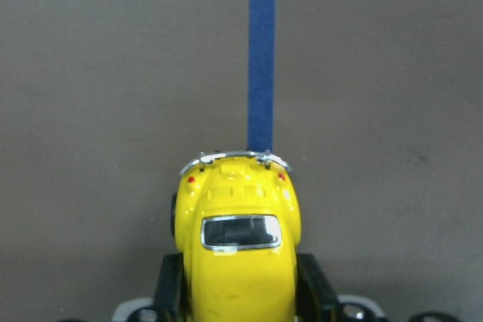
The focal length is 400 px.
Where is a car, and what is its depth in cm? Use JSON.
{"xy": [236, 215], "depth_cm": 13.3}
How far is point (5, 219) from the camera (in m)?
0.17
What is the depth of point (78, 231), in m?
0.17
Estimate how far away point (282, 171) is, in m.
0.15
